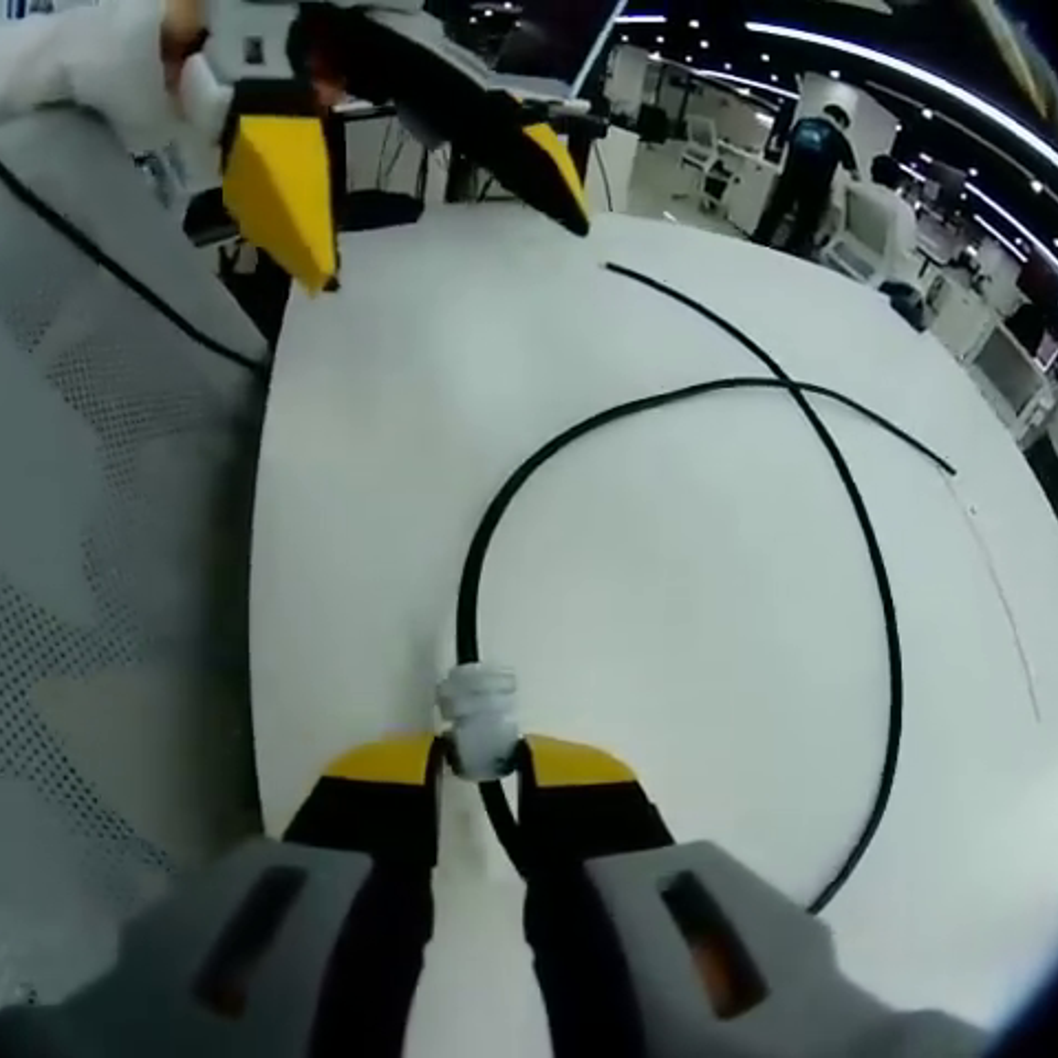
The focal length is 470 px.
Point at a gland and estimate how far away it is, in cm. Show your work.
Pixel: (483, 710)
Opposite edges: (447, 725), (518, 719)
Span in the image = √((518 − 447)² + (725 − 719)²) = 71 px
Real span ≈ 1.9 cm
Depth = focal length × real span / span in the image = 470 × 1.9 / 71 = 12.6 cm
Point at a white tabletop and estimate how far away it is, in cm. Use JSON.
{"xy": [664, 620], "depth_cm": 19.1}
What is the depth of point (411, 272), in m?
0.338
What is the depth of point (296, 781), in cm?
14.3
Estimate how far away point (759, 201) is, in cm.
251.4
